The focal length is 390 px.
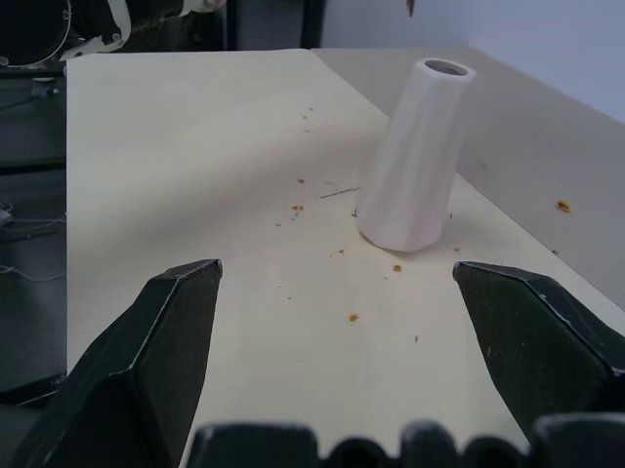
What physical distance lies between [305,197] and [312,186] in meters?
0.020

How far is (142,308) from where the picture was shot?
0.068 m

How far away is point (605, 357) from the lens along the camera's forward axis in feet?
0.194

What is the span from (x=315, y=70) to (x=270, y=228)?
15.97 inches

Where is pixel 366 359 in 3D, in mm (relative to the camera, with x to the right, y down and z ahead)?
(39, 84, 255)

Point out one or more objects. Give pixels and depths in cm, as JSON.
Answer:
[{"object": "slim vase", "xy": [416, 156], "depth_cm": 27.9}]

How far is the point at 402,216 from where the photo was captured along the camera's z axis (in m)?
0.307

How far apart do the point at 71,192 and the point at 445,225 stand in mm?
346

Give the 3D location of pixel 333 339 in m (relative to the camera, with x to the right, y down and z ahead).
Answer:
(0.017, 0.074, 0.263)

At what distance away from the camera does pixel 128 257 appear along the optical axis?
11.48 inches

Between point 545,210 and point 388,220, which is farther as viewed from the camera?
point 545,210

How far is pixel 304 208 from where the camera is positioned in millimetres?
365

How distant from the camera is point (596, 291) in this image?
1.096 ft

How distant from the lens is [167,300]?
0.229 feet

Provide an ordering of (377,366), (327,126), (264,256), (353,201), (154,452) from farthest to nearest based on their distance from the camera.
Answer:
(327,126)
(353,201)
(264,256)
(377,366)
(154,452)

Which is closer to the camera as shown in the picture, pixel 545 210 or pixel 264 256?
pixel 264 256

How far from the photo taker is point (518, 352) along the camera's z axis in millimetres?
77

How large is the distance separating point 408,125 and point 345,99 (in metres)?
0.315
